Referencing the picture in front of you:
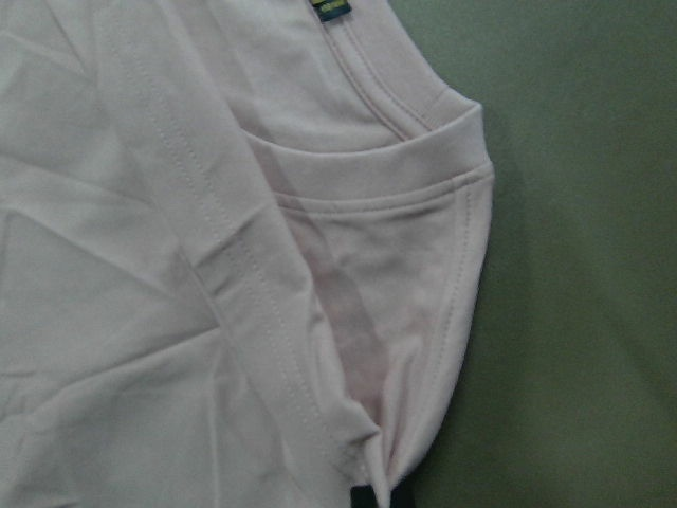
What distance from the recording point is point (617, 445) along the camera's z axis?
158 millimetres

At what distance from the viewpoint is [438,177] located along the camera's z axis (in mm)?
164

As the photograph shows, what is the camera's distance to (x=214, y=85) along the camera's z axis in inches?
6.69

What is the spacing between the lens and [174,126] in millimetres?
170

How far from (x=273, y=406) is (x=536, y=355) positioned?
90 millimetres

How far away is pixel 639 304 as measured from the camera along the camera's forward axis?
159 mm

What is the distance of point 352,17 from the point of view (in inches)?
6.69

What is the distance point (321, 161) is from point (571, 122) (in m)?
0.085

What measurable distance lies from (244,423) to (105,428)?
5.1 cm

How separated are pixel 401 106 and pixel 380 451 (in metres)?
0.114

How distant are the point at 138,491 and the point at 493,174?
0.165 m

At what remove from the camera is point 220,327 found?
169 mm

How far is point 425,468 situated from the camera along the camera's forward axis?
0.537ft

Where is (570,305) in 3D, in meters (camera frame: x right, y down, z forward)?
(0.076, 0.017, 0.161)

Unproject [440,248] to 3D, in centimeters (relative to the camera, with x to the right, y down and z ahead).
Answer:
(3.4, -0.1, 16.4)

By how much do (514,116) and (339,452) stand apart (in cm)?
12.5

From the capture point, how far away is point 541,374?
0.161m

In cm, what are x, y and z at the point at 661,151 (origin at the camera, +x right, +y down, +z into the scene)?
(10.5, -3.3, 15.9)
